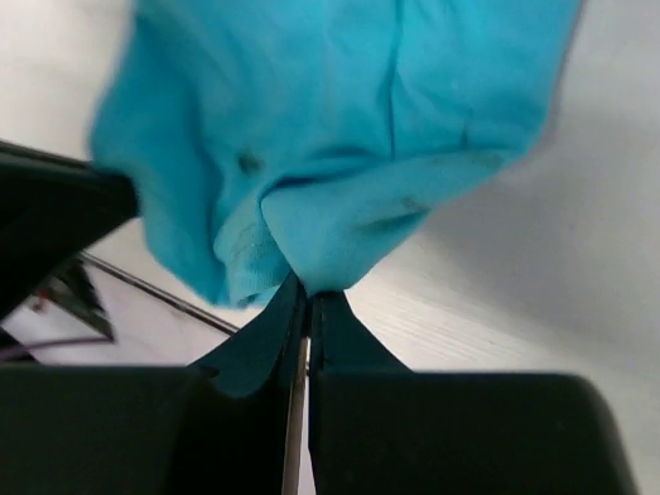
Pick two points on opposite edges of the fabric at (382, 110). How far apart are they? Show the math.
True span ≈ 15.8 cm
Edges: (99, 110), (547, 110)
Apparent span = 547 − 99 = 448 px
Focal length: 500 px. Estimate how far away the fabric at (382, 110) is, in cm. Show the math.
Distance = focal length × true span ÷ apparent span = 500 × 15.8 ÷ 448 = 17.6 cm
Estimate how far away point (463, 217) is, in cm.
19.9
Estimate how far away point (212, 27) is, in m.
0.19
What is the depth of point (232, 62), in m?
0.19
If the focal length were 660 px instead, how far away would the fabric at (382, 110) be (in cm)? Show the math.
Distance = focal length × true span ÷ apparent span = 660 × 15.8 ÷ 448 = 23.3 cm
